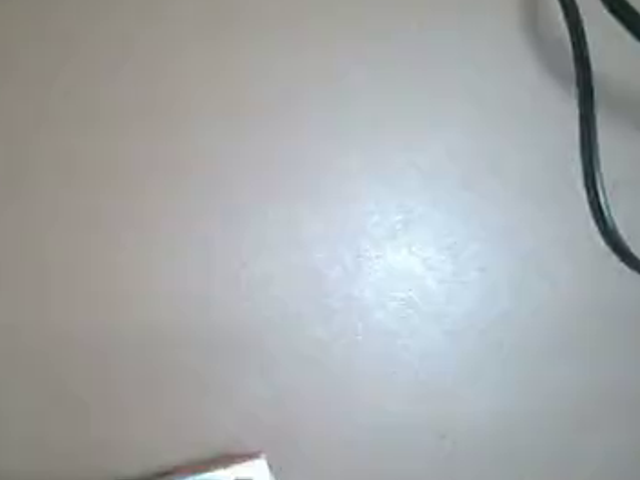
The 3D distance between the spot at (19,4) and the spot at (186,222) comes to 3.9 inches.
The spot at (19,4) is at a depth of 9.7 inches.
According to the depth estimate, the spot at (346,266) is 9.9 inches from the camera.
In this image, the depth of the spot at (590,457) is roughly 10.1 inches.
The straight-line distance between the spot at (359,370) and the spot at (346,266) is 1.5 inches.
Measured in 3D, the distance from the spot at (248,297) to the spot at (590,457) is 5.3 inches.
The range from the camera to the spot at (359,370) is 9.8 inches.
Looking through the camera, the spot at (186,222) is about 9.7 inches away.
